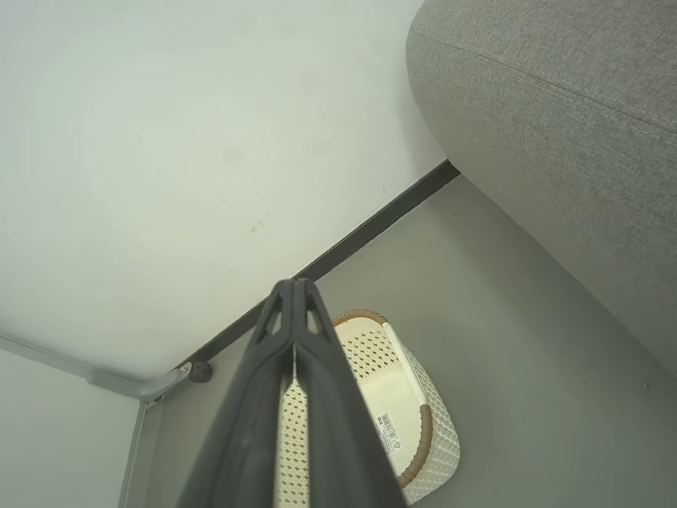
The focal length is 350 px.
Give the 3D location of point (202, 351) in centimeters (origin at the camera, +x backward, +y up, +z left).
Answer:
(-90.5, -26.8, 37.7)

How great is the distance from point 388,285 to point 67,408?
2.707 ft

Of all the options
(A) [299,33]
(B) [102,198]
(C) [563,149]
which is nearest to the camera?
(C) [563,149]

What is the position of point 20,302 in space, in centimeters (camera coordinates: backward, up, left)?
(-69.4, -10.6, 71.5)

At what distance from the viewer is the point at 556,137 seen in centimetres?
25.0

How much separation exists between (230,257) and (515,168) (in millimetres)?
571

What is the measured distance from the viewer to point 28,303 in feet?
2.291

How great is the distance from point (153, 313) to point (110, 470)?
1.309 ft

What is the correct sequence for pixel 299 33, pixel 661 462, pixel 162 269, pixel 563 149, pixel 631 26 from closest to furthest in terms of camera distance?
pixel 631 26 → pixel 563 149 → pixel 661 462 → pixel 299 33 → pixel 162 269

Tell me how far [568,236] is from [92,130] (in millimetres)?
653

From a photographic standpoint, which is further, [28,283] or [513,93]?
[28,283]

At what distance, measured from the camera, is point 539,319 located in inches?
19.07

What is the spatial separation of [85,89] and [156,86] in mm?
103

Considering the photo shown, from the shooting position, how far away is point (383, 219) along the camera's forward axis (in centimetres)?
74.5

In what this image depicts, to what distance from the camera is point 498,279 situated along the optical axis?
551 mm

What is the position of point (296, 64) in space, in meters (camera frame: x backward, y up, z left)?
(-0.533, 0.285, 0.065)

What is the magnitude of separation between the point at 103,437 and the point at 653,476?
3.395ft

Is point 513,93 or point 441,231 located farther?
point 441,231

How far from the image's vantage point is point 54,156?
53.6 centimetres

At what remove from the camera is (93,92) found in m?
0.494

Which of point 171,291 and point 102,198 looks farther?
point 171,291

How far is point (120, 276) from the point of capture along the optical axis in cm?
70.5

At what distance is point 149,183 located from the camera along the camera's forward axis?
23.53 inches
